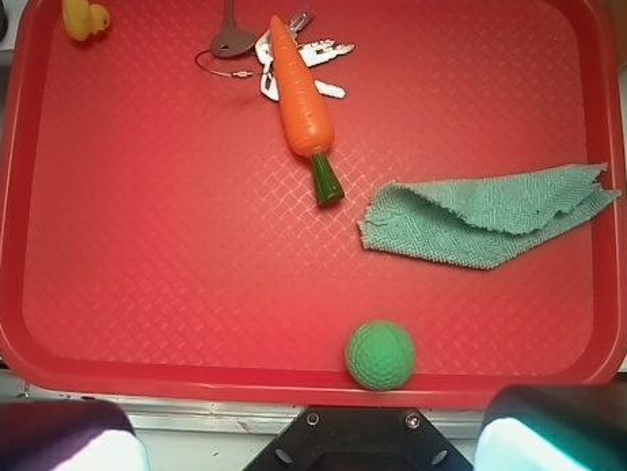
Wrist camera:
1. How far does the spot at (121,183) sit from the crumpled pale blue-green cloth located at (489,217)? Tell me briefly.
Estimated: 241mm.
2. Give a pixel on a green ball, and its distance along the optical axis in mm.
(380,354), 253mm
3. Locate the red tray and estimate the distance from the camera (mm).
(155,287), 285mm
